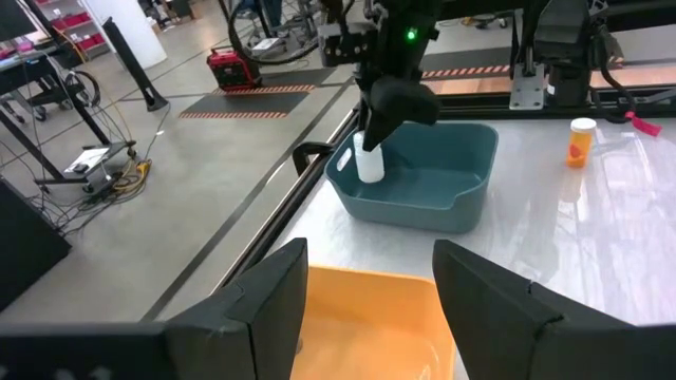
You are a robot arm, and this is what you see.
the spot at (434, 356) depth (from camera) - 314 mm.
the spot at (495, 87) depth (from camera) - 674 mm.
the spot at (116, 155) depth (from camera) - 3166 mm.
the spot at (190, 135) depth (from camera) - 3241 mm.
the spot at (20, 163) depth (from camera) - 3234 mm.
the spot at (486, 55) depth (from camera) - 3010 mm.
